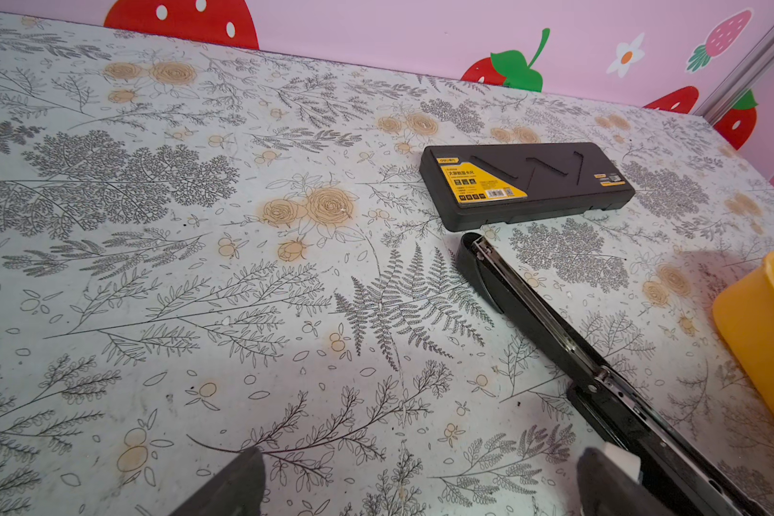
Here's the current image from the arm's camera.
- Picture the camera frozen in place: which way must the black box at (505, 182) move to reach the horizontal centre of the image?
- Left
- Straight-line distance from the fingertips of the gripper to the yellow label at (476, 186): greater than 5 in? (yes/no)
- Yes
